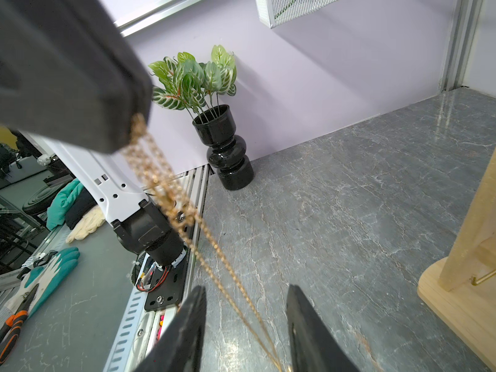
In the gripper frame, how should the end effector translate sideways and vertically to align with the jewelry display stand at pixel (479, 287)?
right: 10.3 inches and down: 4.6 inches
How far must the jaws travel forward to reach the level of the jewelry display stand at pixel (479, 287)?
3.9 inches
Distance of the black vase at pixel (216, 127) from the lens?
17.5 inches
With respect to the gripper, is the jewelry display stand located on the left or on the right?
right
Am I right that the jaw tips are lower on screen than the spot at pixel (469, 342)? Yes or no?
no
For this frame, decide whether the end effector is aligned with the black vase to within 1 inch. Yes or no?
no
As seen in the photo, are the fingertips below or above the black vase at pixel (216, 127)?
below
